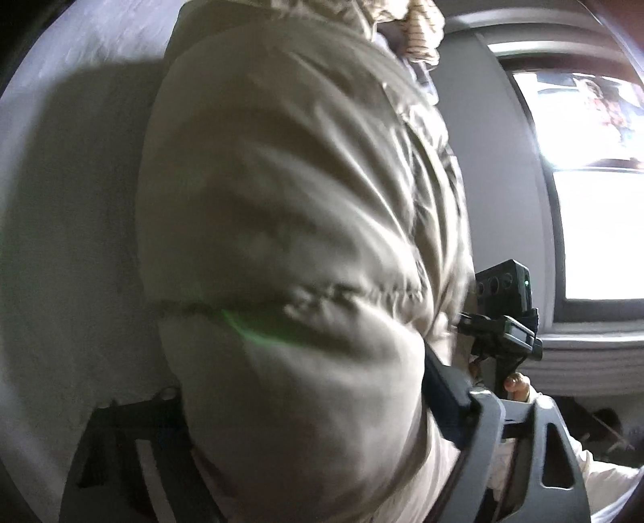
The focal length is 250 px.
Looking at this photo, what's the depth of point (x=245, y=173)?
6.1 cm
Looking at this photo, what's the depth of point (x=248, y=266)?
6.1 cm
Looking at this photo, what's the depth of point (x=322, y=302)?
6.4 cm
